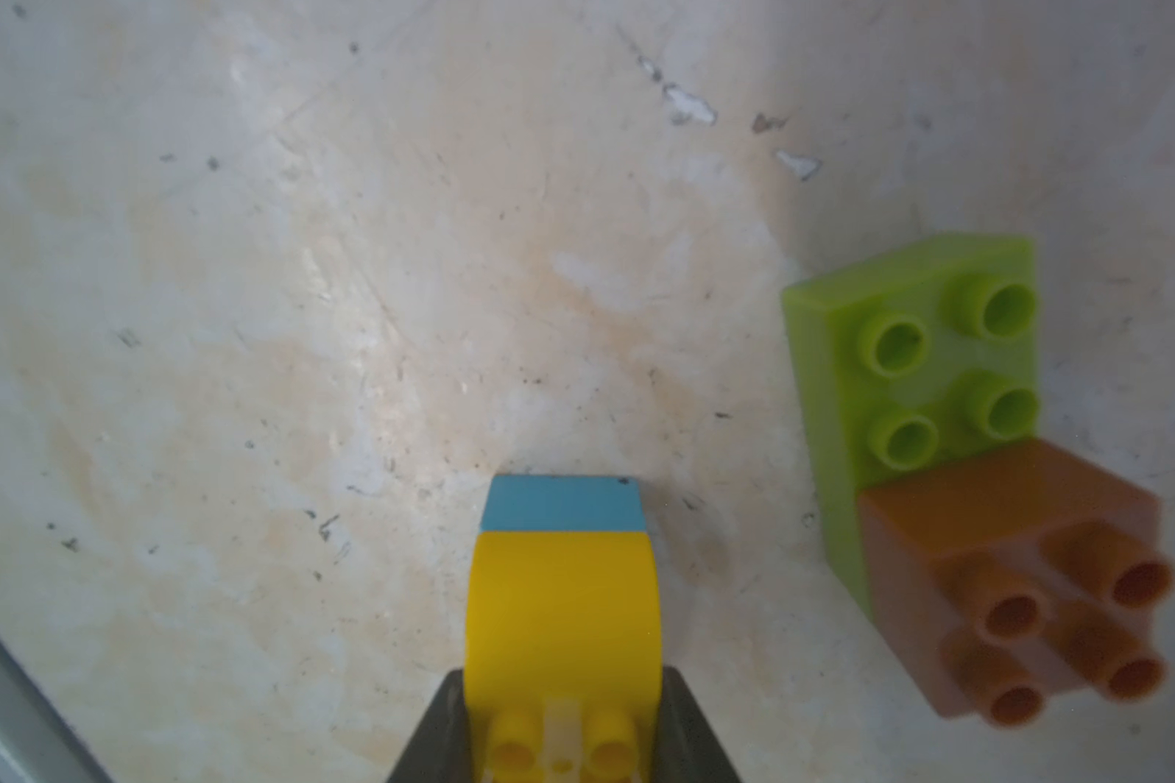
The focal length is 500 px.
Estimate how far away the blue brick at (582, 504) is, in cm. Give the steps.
Physical size ~ 3.0 cm
Opposite edges: (485, 503), (640, 505)
Apparent size = sqrt((640 - 485)**2 + (505 - 503)**2) = 155 px
Depth = focal length * physical size / apparent size = 500 * 3.0 / 155 = 9.7 cm
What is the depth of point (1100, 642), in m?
0.073
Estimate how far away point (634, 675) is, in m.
0.078
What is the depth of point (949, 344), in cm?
8.0
